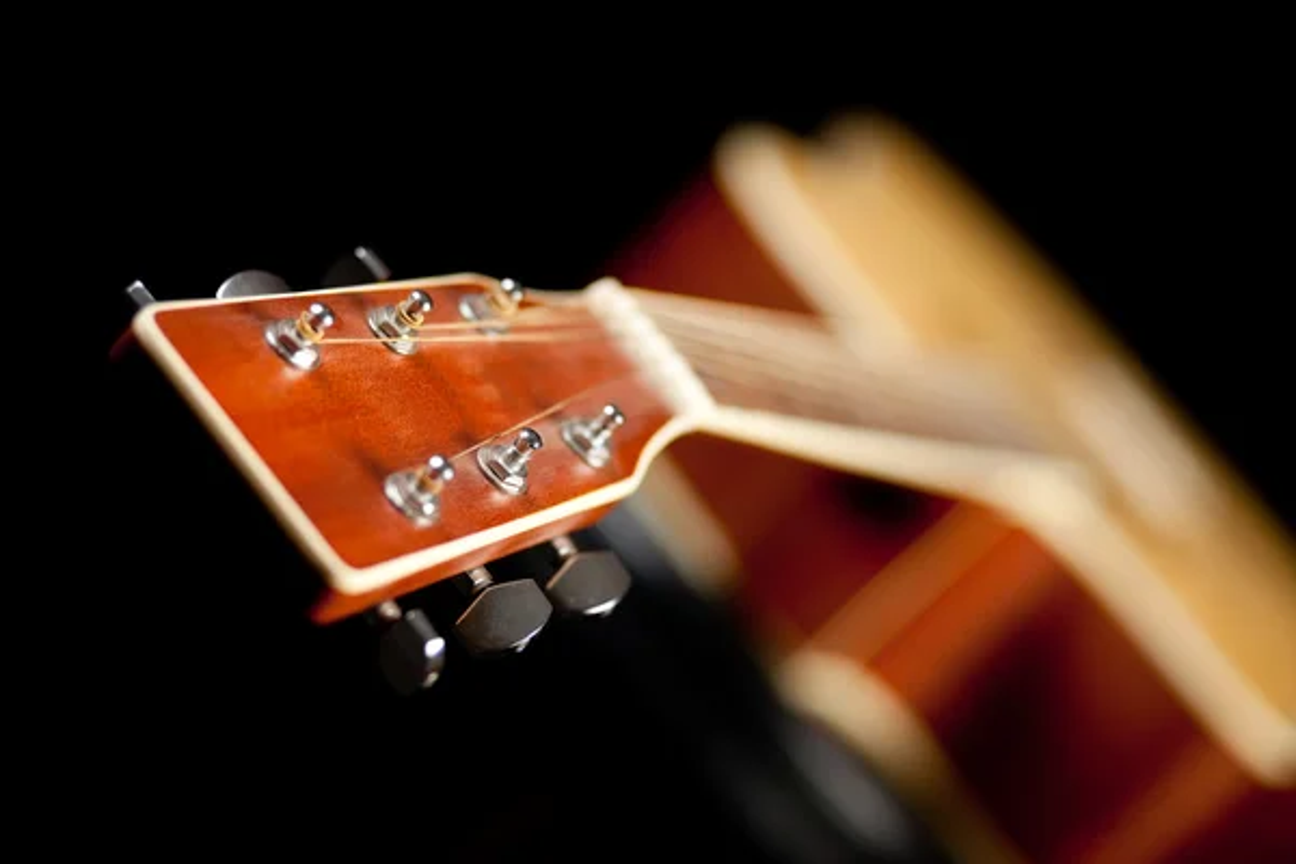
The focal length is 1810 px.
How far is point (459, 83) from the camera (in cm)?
79.4
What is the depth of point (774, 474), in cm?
76.0
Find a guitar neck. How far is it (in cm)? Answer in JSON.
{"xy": [854, 398], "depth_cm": 62.3}
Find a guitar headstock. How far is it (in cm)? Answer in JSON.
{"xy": [422, 417], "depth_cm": 39.8}
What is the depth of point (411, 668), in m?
0.36
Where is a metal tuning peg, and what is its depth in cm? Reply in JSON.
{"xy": [500, 614], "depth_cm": 38.2}
